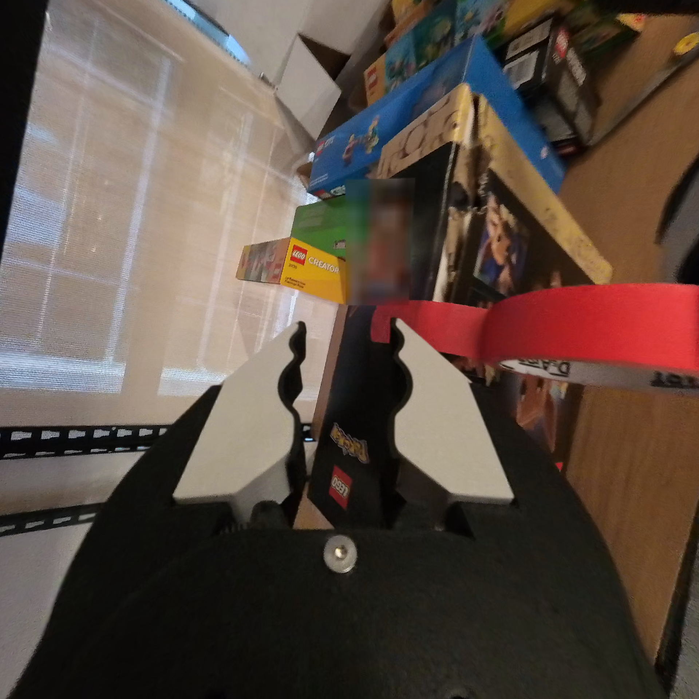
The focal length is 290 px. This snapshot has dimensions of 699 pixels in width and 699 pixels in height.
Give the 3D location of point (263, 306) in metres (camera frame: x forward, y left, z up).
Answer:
(0.620, 0.182, 0.091)

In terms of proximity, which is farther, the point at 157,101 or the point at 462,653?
the point at 157,101

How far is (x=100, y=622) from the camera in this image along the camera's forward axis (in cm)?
4.6

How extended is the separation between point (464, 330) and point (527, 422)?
147 millimetres

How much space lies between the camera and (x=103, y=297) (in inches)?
18.16

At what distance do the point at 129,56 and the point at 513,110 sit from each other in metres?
0.554

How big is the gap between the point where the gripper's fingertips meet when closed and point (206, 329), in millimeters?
491

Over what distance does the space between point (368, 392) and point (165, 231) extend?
511 mm

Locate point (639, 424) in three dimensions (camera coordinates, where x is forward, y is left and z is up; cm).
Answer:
(28.7, -28.4, -7.3)

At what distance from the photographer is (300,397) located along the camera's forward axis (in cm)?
70.2

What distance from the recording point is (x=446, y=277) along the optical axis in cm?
15.7

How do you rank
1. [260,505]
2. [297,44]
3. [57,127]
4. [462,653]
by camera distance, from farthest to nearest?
1. [297,44]
2. [57,127]
3. [260,505]
4. [462,653]

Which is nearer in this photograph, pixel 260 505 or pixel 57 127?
pixel 260 505

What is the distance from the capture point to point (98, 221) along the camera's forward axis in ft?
1.462

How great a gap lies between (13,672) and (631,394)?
3.134 feet

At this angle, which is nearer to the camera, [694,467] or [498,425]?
[498,425]

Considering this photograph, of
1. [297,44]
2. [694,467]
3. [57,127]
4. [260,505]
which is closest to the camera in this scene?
[260,505]

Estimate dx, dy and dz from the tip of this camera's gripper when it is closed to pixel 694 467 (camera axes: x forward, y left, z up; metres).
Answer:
(0.104, -0.302, -0.118)

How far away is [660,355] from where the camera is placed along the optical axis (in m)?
0.087

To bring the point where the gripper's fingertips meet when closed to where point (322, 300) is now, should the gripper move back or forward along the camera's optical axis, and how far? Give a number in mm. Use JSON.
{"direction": "forward", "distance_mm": 547}

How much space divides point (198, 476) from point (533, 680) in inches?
2.61

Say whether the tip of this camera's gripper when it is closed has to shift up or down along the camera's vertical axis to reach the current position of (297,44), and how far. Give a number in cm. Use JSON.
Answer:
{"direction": "up", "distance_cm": 45.2}

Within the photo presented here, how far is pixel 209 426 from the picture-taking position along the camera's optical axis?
0.260 feet

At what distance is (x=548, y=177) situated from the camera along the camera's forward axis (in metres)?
0.352

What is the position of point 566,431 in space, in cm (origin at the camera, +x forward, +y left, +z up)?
(30.5, -22.6, -8.5)

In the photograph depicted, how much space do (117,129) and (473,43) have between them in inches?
19.90

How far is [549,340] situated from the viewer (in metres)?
0.105
